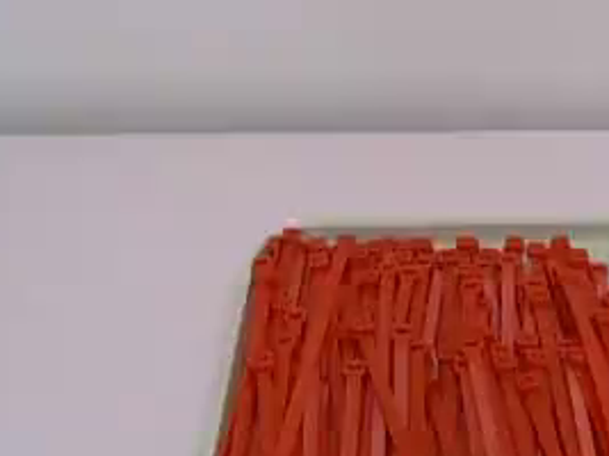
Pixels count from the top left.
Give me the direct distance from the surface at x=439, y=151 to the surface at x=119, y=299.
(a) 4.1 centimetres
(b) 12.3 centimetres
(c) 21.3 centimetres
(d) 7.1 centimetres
c
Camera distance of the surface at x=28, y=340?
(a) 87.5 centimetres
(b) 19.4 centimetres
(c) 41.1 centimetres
c
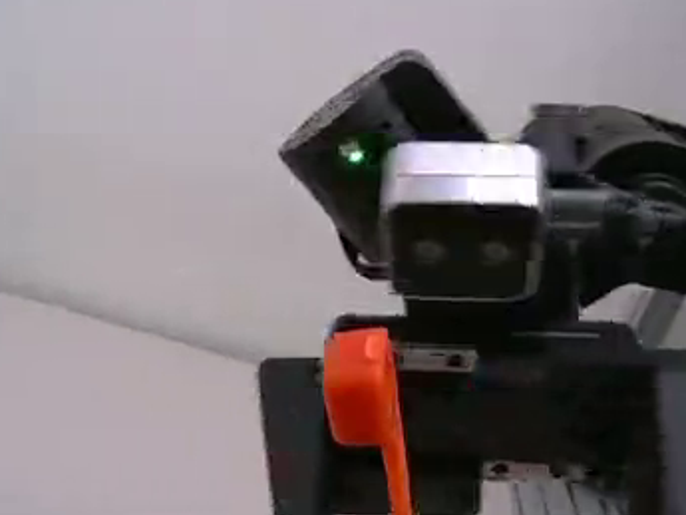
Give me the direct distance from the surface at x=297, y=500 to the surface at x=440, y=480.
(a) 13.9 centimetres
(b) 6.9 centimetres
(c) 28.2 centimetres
b
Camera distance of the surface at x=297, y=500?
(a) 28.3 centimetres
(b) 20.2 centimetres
b
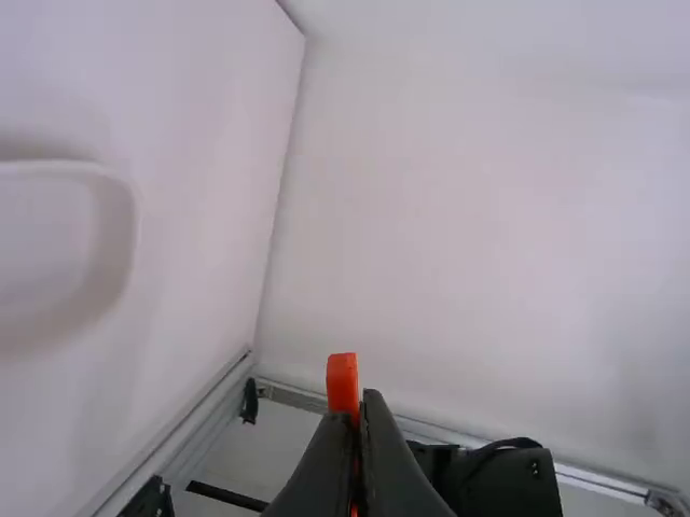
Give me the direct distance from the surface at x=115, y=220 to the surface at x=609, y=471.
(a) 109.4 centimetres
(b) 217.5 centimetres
a
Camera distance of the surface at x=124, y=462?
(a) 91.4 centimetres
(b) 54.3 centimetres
b
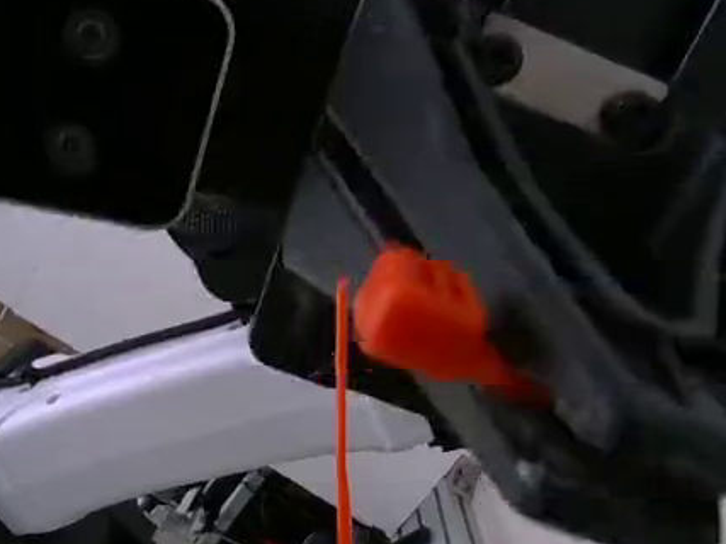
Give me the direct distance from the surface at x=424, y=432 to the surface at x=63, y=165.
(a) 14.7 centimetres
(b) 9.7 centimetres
a
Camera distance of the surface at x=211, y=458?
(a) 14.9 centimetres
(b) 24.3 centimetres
b
